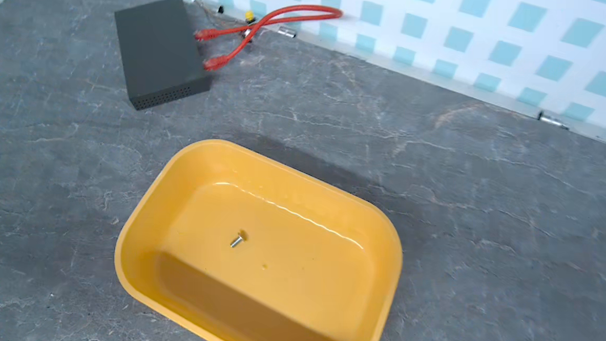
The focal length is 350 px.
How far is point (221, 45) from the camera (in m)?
0.525
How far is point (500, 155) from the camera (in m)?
0.444
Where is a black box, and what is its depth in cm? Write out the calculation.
Location: (163, 63)
Endpoints: (122, 62), (196, 41)
Span in pixels = √((196 - 122)² + (62 - 41)²) = 77 px
Actual span ≈ 10.2 cm
Depth = focal length · actual span / span in pixels = 350 · 10.2 / 77 = 46.4 cm
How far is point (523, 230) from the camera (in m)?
0.401
